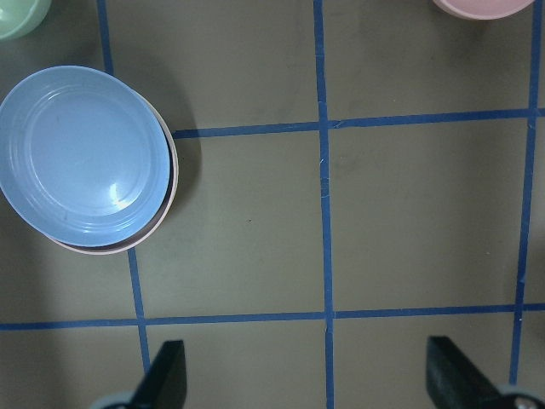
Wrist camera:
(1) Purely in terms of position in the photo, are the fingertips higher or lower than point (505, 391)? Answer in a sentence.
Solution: In the photo, the fingertips appear higher than point (505, 391).
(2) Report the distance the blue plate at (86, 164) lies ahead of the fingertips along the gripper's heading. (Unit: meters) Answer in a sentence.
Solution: Depth-wise, along the approach, the blue plate lies in front of the fingers by 0.316 metres.
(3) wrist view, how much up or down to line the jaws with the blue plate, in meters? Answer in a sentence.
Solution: Relative to where the jaws point in the wrist view, the blue plate is 0.075 metres up.
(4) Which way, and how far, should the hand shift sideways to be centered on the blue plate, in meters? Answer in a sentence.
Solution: The sideways correction needed to align the end effector with the blue plate is 0.238 metres left.
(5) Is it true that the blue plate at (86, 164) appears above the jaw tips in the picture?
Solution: Yes.
